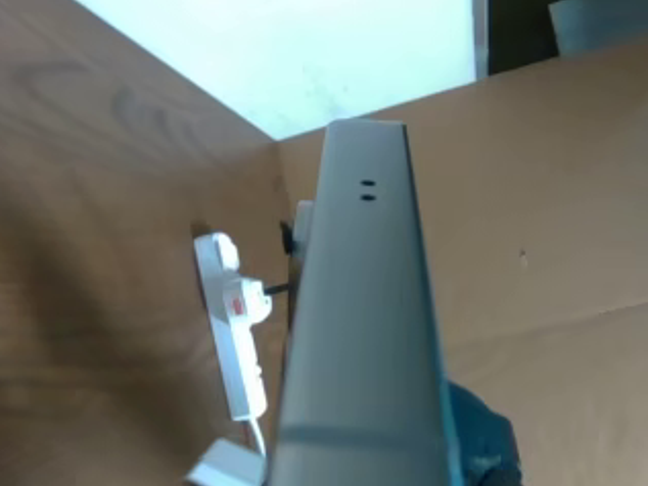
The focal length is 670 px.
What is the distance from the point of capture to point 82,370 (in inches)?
18.95

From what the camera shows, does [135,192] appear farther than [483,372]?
No

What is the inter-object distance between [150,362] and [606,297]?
2.351 ft

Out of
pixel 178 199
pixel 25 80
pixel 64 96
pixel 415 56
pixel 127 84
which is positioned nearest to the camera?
pixel 25 80

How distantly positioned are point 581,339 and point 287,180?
0.556 meters

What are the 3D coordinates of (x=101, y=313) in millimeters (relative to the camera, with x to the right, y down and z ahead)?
(-174, 56, 524)

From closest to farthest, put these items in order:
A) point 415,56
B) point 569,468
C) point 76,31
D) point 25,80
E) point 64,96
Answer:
point 25,80
point 64,96
point 76,31
point 415,56
point 569,468

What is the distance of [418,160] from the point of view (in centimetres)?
109.6

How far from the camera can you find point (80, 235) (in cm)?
52.7

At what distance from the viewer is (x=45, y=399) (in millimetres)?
437

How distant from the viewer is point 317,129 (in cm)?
116.6

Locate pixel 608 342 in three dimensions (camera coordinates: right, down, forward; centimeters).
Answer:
(43.3, 15.1, 99.0)

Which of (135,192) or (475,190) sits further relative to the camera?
(475,190)

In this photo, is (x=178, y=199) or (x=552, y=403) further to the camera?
(x=552, y=403)

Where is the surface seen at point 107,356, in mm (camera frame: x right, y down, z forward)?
(-169, 89, 518)

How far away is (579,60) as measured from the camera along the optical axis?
1035mm

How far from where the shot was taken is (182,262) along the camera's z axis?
69.4cm

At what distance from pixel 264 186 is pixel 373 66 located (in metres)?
0.258

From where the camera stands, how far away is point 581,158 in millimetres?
1021

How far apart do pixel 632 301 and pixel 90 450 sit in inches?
32.28

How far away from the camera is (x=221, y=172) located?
874 mm

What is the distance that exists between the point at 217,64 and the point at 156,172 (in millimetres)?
198

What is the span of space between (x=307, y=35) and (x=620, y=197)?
0.542 m
